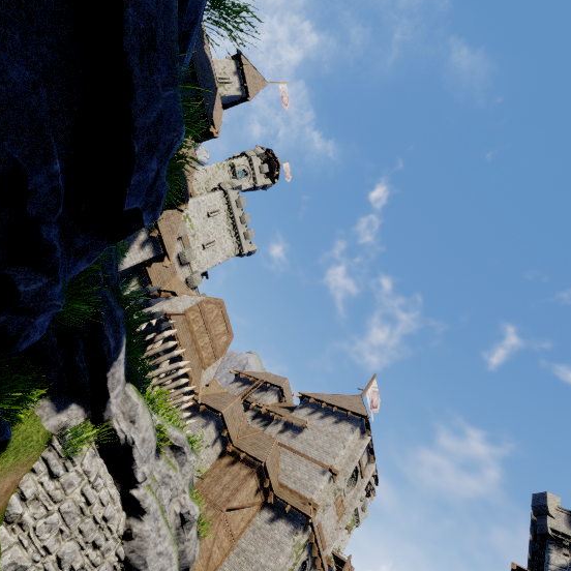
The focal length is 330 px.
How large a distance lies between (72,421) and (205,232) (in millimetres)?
39662

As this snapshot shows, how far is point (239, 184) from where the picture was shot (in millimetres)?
48546

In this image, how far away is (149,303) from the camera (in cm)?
1130

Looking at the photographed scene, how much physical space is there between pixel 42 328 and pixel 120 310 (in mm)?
1887

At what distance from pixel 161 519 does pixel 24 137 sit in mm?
11163

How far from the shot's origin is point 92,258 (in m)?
4.45

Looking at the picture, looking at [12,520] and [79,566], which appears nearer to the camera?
[12,520]

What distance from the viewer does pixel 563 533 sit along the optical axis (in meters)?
25.8

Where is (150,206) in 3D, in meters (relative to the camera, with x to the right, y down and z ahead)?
(-1.53, -0.90, 3.65)

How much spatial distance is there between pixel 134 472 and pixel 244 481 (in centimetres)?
1408

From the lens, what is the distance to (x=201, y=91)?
40.0 ft

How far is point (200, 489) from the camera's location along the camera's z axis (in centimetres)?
2153

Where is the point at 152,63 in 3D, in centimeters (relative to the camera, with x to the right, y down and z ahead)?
(-111, -186, 266)

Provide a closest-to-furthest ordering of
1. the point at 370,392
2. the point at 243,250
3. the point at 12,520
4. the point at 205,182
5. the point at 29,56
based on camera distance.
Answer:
the point at 29,56, the point at 12,520, the point at 370,392, the point at 205,182, the point at 243,250

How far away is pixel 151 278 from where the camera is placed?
21028mm

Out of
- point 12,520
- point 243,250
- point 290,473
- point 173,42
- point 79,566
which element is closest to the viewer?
point 173,42

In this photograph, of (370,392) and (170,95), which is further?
(370,392)

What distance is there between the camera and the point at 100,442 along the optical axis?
841 centimetres

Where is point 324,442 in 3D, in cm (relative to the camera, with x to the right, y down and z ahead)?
(304, 1240, 2697)

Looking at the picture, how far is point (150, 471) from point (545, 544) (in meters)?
31.9

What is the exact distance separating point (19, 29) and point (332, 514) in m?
29.6

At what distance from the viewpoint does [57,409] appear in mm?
7490
